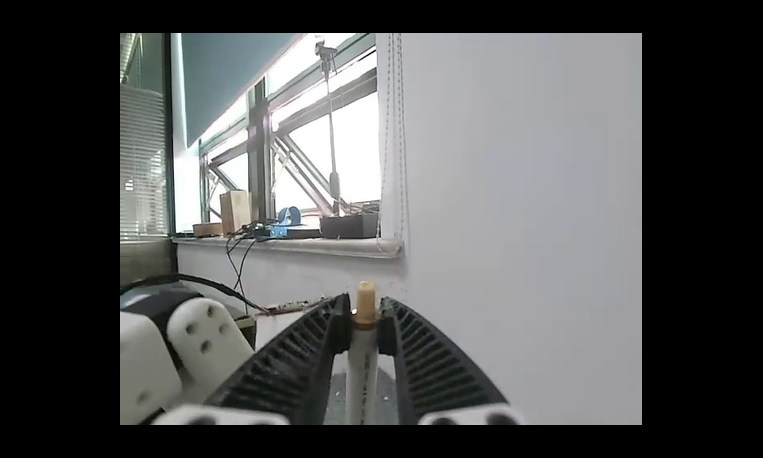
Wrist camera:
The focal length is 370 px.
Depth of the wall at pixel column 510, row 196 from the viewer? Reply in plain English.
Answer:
It's 20.0 inches away.
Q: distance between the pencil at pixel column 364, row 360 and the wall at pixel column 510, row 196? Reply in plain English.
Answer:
roughly 17.0 inches
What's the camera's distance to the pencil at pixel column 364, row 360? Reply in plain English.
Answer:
That's 4.9 inches.
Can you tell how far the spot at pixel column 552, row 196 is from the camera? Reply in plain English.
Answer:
Looks like 18.3 inches.
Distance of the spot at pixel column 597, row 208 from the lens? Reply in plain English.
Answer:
It's roughly 16.7 inches from the lens.
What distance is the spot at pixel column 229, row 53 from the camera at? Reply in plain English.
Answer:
Maybe 52.8 inches.
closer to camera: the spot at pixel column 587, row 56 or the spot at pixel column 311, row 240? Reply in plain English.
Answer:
The spot at pixel column 587, row 56 is in front.
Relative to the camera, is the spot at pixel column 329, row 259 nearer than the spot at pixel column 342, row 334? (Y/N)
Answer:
N.
